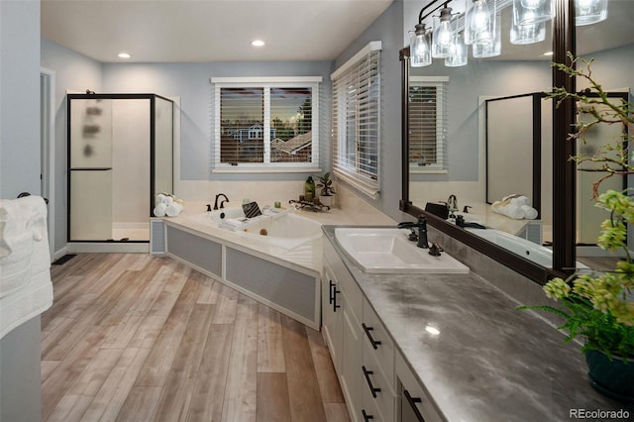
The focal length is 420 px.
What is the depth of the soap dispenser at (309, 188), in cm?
565.2
